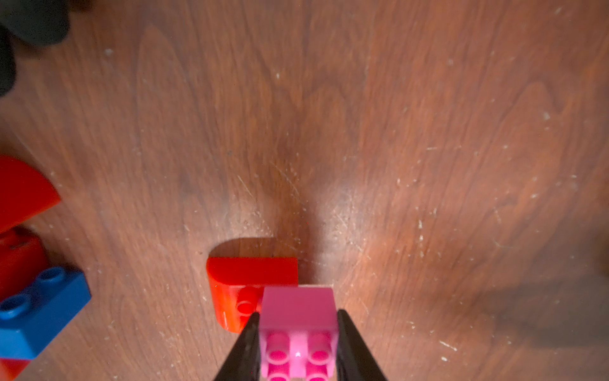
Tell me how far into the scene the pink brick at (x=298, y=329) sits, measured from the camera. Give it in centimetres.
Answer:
7.7 centimetres.
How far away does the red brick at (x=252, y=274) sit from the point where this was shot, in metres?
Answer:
0.106 metres.
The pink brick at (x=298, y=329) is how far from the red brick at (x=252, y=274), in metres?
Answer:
0.038 metres.
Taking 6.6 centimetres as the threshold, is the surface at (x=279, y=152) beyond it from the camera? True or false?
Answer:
True.
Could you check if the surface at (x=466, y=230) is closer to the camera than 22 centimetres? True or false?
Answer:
True.
